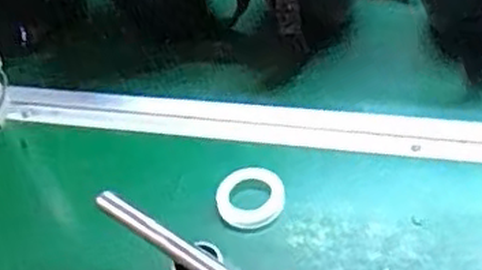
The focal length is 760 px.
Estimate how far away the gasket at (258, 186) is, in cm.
66.4
